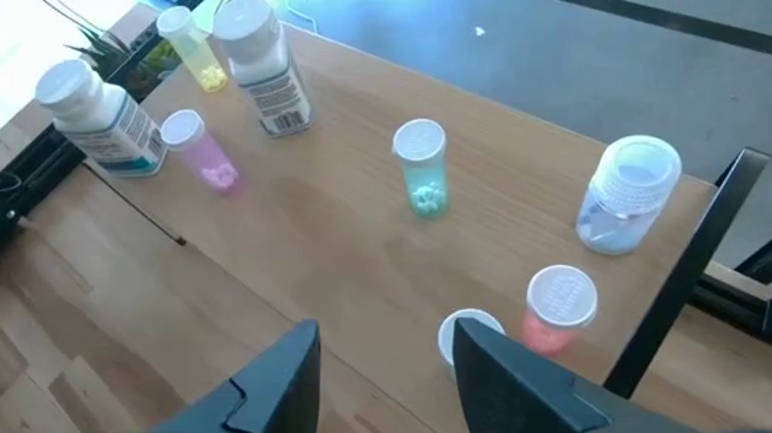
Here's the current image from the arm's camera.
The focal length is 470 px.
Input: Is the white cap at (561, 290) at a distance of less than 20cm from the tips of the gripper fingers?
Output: yes
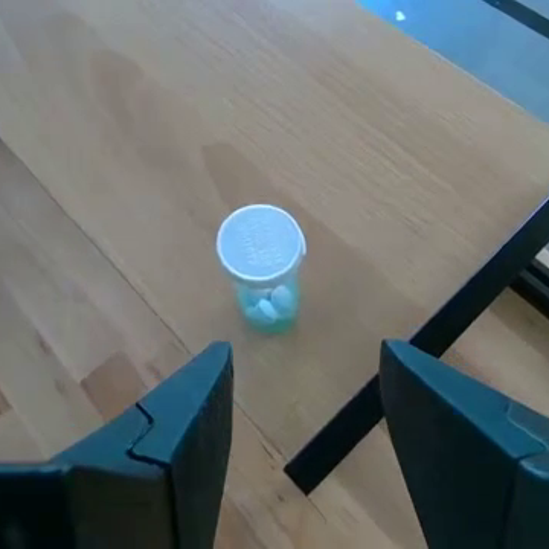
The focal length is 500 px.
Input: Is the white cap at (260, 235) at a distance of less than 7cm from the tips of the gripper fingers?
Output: yes
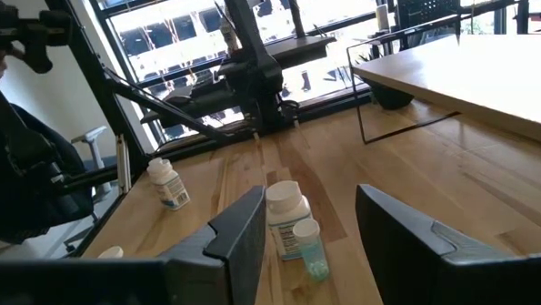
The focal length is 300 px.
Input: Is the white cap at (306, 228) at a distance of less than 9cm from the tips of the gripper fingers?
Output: no
